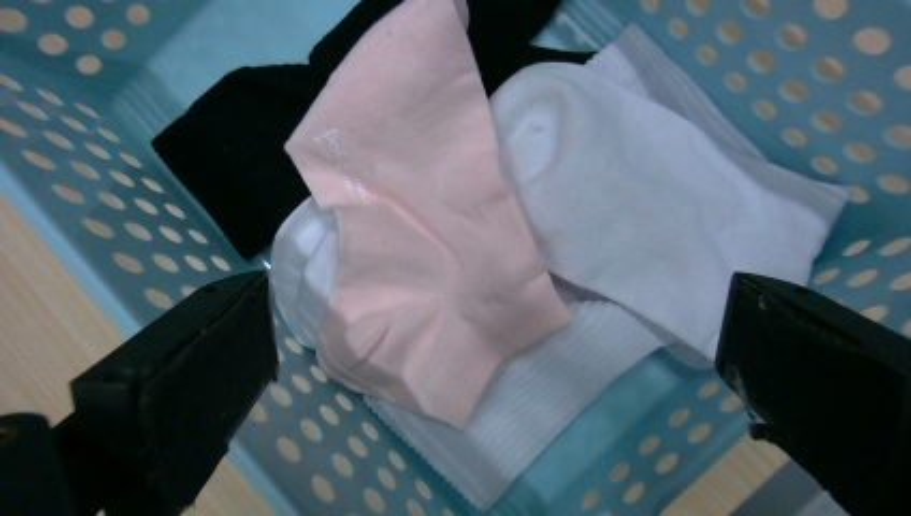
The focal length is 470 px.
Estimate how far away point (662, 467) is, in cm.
15.9
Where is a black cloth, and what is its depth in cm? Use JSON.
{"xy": [220, 145], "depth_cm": 20.3}
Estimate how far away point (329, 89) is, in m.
0.169
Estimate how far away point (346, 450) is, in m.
0.159
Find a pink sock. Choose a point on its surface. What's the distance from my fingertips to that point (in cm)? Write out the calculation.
Where the fingertips would meet: pixel (491, 284), depth: about 11.2 cm
Pink sock: pixel (443, 302), depth: about 18.1 cm
Forward = object depth - fingertip depth = 18.1 - 11.2 = 6.9 cm
Right of the fingertips: about -1.3 cm
Down from the fingertips: about 1.1 cm
Distance = sqrt(forward^2 + right^2 + down^2) = sqrt(6.9^2 + (-1.3)^2 + 1.1^2) = 7.1 cm
